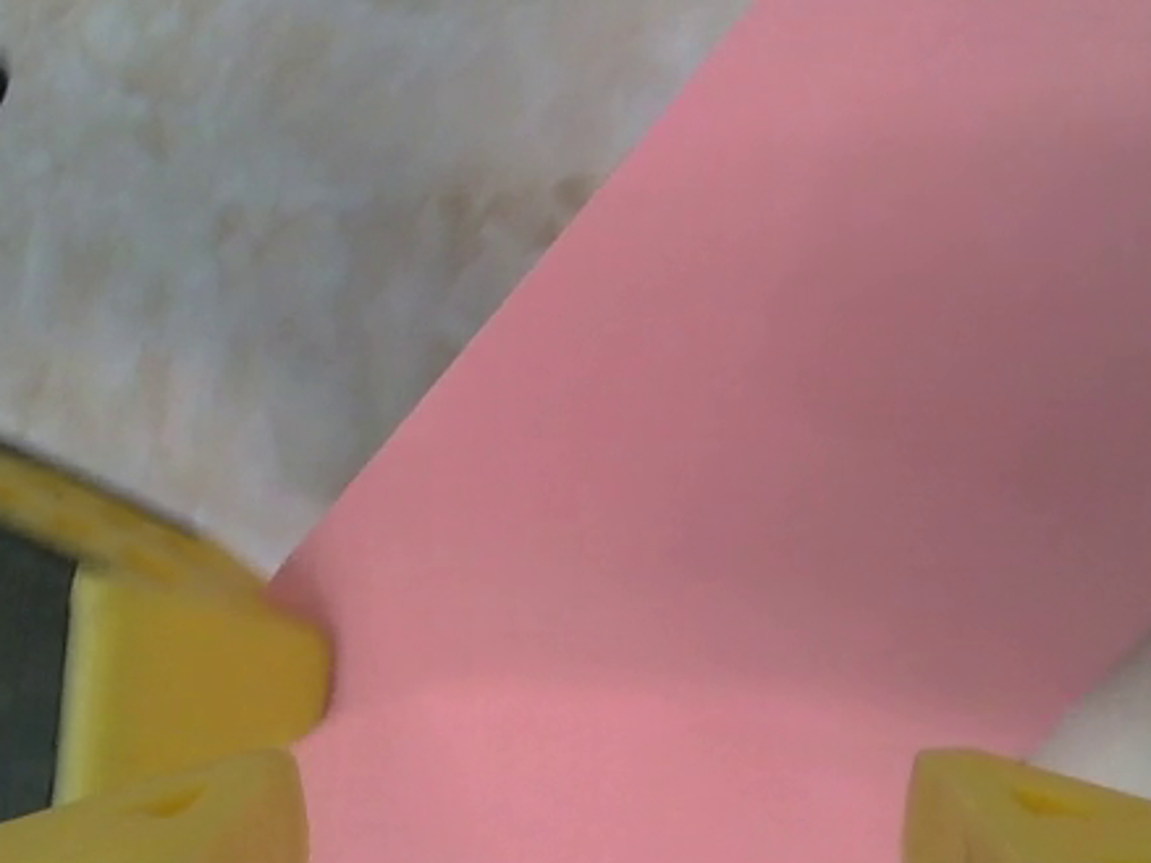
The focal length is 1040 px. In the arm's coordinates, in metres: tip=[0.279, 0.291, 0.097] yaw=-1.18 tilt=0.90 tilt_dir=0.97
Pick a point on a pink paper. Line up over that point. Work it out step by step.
Pink paper: at (1000, 274)
Spot straight below the gripper: (850, 762)
Gap right in the image ≈ 0.028 m
Gap up in the image ≈ 0.062 m
Image right, in the arm's axes = (cos(yaw), sin(yaw)) = (cos(-1.18), sin(-1.18)) = (0.381, -0.925)
Image up, in the arm's axes = (-sin(yaw), cos(yaw)) = (0.925, 0.381)
Move = gap right × image right + gap up × image up = 0.028 × (0.381, -0.925) + 0.062 × (0.925, 0.381) = (0.068, -0.002) m
New position = tip + move = (0.279, 0.291) + (0.068, -0.002) = (0.347, 0.289) m
Length of the move = √(0.068² + (-0.002)²) = 0.068 m
Lined up already (within 0.02 m)? 0.068 ≥ 0.02, so no
